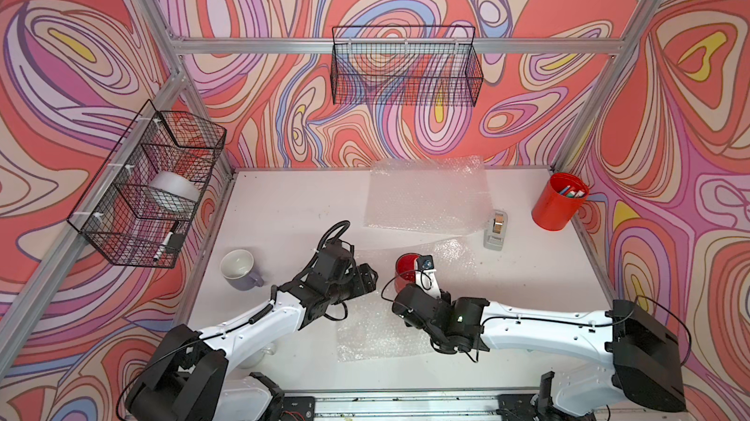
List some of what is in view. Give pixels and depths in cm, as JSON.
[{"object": "lavender ceramic mug", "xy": [237, 267], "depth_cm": 97.9}, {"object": "red pen holder cup", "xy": [556, 207], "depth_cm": 98.8}]
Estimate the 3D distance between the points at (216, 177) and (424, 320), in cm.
91.5
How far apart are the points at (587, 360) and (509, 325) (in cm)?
10.5
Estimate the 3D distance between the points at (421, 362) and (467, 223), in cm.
43.7
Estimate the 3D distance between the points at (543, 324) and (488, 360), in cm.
37.7
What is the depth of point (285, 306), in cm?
57.3
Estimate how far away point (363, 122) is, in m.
1.126
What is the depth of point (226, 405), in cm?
51.3
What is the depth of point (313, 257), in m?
0.689
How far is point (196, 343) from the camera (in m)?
0.449
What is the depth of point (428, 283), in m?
0.710
